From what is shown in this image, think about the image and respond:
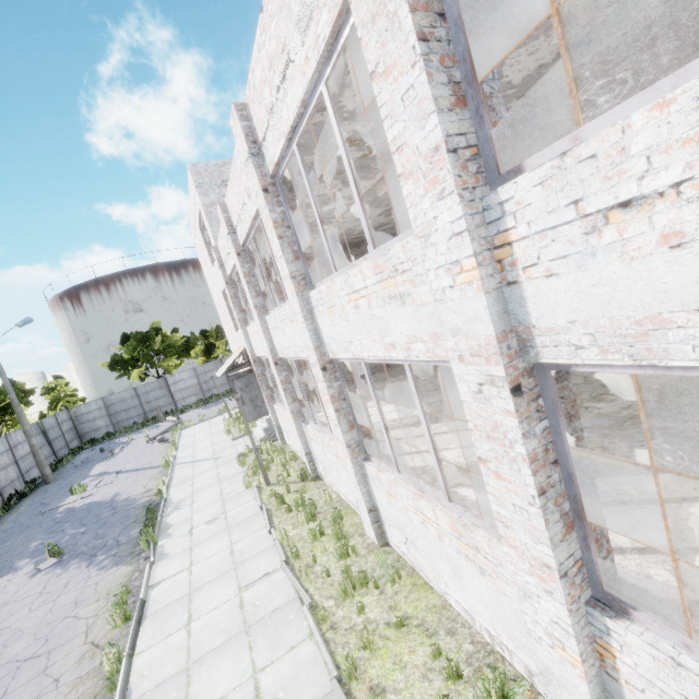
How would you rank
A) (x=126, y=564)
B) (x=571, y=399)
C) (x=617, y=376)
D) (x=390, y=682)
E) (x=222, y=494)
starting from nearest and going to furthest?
(x=571, y=399) → (x=390, y=682) → (x=617, y=376) → (x=126, y=564) → (x=222, y=494)

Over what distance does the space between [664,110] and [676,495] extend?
17.3ft

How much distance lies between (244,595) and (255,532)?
7.23 ft

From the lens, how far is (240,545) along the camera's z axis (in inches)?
350

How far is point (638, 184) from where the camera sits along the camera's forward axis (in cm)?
177

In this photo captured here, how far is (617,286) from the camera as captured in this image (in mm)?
1999

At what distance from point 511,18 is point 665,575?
698 cm

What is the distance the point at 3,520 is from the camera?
17406 millimetres

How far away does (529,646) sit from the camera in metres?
3.97

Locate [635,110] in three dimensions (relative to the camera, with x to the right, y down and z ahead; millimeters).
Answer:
(1452, -1213, 1776)

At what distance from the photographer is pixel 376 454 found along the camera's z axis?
7.29 meters

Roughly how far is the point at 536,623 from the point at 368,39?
5411mm

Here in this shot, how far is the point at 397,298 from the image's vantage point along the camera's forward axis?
4027mm

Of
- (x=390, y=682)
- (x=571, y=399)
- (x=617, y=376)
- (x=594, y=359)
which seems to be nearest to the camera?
(x=594, y=359)

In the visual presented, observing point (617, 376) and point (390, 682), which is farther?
point (617, 376)

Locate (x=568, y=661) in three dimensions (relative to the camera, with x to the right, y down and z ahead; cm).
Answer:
(197, 280, 314)

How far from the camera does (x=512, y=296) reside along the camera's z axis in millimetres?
2641

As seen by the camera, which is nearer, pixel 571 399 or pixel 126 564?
pixel 571 399

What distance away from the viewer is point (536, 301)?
248 cm

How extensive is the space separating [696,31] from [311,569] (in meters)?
12.9

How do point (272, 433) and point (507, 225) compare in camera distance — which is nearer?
point (507, 225)

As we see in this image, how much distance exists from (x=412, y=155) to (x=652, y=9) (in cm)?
626

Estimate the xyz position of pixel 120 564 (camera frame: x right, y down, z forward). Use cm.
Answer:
(-643, 604, 983)
